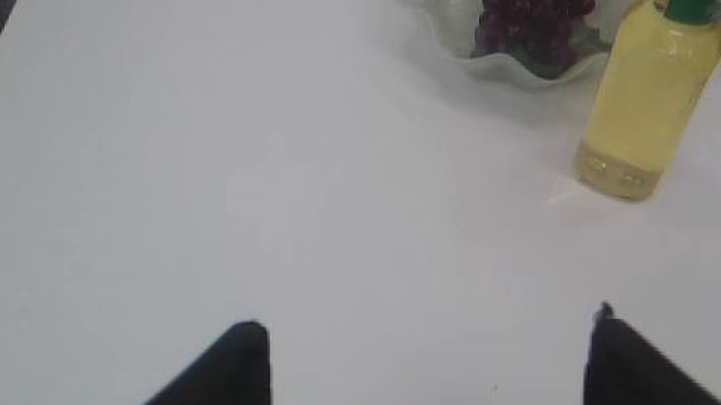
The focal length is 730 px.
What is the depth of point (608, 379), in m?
0.107
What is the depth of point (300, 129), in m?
0.534
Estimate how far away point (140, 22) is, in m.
0.603
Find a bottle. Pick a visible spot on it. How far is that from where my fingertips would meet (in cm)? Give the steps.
Where the fingertips would meet: at (429, 372), depth ~ 12.0 cm
Bottle: at (653, 85), depth ~ 43.3 cm
Ahead = object depth - fingertip depth = 43.3 - 12.0 = 31.3 cm
Right of the fingertips ~ 13.9 cm
Down from the fingertips ~ -8.8 cm
Total distance = sqrt(ahead**2 + right**2 + down**2) = sqrt(31.3**2 + 13.9**2 + (-8.8)**2) = 35.4 cm
